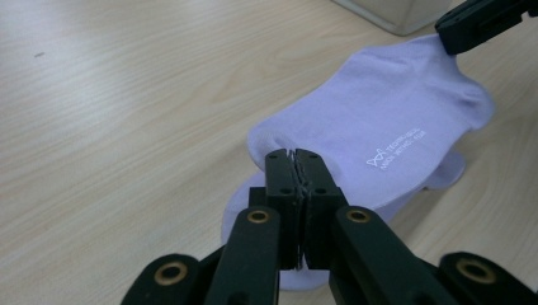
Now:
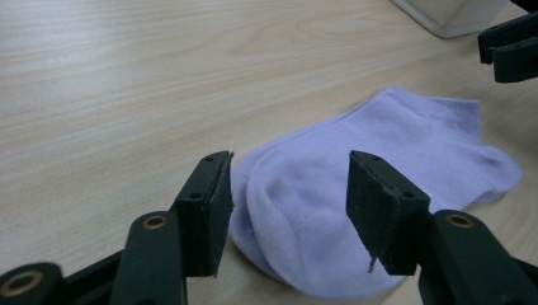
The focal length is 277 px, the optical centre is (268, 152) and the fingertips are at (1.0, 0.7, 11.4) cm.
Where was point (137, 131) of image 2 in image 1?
[149, 186]
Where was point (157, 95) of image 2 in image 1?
[159, 153]
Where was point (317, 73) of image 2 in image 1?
[288, 100]
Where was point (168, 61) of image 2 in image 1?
[163, 122]
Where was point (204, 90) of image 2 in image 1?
[195, 140]
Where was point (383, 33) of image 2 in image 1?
[347, 45]
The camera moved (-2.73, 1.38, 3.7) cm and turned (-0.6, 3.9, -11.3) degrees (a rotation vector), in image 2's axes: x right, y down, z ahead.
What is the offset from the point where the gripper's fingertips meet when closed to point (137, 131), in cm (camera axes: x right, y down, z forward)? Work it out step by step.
Match in image 1: (149, 186)
Lens distortion: small
Corrected for the turn = (149, 186) rotated by (0.6, -3.9, 11.3) degrees = (122, 158)
Shift in y = 158 - 131 = 27 px
Pixels from centre = 158 - 152 = 6 px
Depth = (focal length · move down - pixels from centre · move ahead) / shift = (277 · 1.38 - 6 · 3.7) / 27 = (382.26 - 22.2) / 27 = 360.06 / 27 = 13.3 cm
Right of the camera = (x - centre x) · depth / focal length = (137 - 268) · 13.3 / 277 = -6.3 cm
Down from the camera = (y - centre y) · depth / focal length = (131 - 152) · 13.3 / 277 = -1.0 cm
Offset = (right, down, depth) - fingertips = (-6.3, -1.0, 13.3) - (1.0, 0.7, 11.4) = (-7.3, -1.7, 1.9) cm
Between the fingers? no
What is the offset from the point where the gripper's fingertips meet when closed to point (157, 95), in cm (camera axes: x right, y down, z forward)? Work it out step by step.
Match in image 1: (159, 153)
Lens distortion: small
Corrected for the turn = (159, 153) rotated by (0.6, -3.9, 11.3) degrees = (139, 126)
Shift in y = 126 - 95 = 31 px
Pixels from centre = 126 - 152 = -26 px
Depth = (focal length · move down - pixels from centre · move ahead) / shift = (277 · 1.38 - (-26) · 3.7) / 31 = (382.26 - (-96.2)) / 31 = 478.46 / 31 = 15.4 cm
Right of the camera = (x - centre x) · depth / focal length = (157 - 268) · 15.4 / 277 = -6.2 cm
Down from the camera = (y - centre y) · depth / focal length = (95 - 152) · 15.4 / 277 = -3.2 cm
Offset = (right, down, depth) - fingertips = (-6.2, -3.2, 15.4) - (1.0, 0.7, 11.4) = (-7.2, -3.9, 4.0) cm
Between the fingers? no
